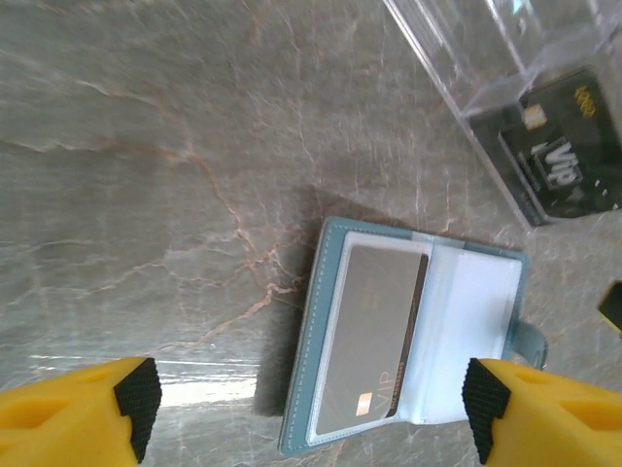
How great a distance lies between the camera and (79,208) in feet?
0.428

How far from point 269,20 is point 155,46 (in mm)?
46

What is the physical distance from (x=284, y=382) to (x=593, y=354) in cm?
26.7

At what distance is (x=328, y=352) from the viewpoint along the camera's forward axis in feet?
0.541

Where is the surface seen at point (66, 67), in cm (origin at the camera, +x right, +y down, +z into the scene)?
(-7.8, -5.4, 12.3)

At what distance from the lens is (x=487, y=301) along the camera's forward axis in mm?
216

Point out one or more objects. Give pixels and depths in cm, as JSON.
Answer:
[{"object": "black VIP card", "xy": [568, 156], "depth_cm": 19.0}, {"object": "grey credit card", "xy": [374, 332], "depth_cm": 17.9}]

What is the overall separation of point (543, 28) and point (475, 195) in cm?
8.4

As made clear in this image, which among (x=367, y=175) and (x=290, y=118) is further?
(x=367, y=175)

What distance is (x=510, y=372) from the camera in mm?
80

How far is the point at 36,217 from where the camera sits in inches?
4.93

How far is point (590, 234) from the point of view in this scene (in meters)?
0.272

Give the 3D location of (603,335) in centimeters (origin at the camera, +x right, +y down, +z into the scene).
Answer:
(23.6, 8.0, 30.1)

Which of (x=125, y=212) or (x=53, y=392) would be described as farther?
(x=125, y=212)

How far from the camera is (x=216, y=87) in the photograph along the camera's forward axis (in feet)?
0.473

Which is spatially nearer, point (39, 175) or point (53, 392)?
point (53, 392)

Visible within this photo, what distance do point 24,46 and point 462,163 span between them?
0.194 metres

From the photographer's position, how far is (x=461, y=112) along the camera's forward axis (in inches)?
7.79
